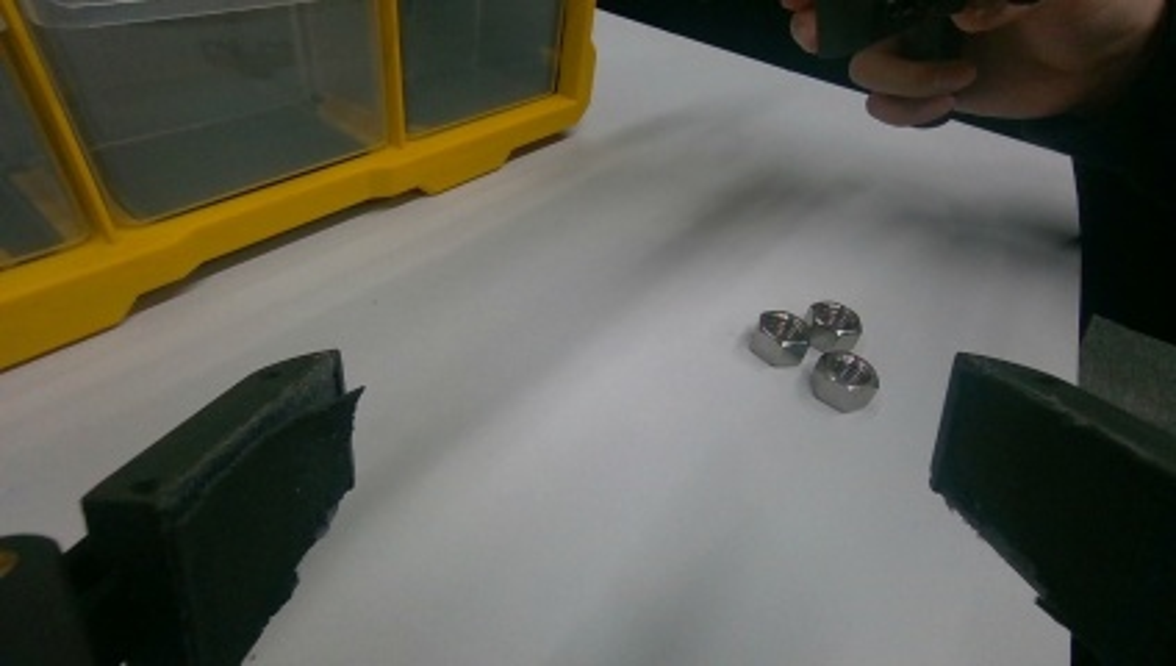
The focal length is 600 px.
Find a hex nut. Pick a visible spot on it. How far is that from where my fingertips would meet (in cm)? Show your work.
Where the fingertips would meet: pixel (638, 373), depth ≈ 11.4 cm
Hex nut: pixel (836, 323), depth ≈ 24.6 cm
Forward = object depth - fingertip depth = 24.6 - 11.4 = 13.2 cm
Right of the fingertips ≈ 9.2 cm
Down from the fingertips ≈ -1.2 cm
Total distance = sqrt(forward^2 + right^2 + down^2) = sqrt(13.2^2 + 9.2^2 + (-1.2)^2) = 16.1 cm
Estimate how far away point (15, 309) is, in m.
0.181
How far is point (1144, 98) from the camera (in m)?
0.283
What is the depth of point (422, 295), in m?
0.243
